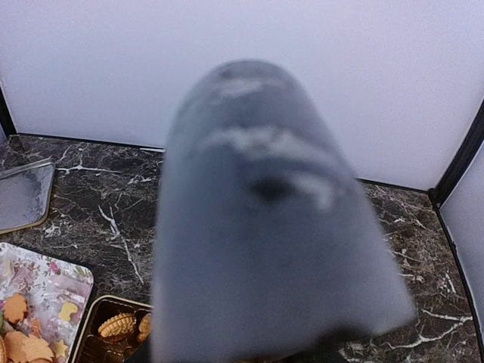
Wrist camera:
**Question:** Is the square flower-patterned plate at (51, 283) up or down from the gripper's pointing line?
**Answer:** Down.

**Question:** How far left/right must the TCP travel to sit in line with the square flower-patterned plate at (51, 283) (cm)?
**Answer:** 24.6 cm left.

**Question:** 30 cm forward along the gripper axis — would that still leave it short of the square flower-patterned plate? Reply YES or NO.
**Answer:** NO.

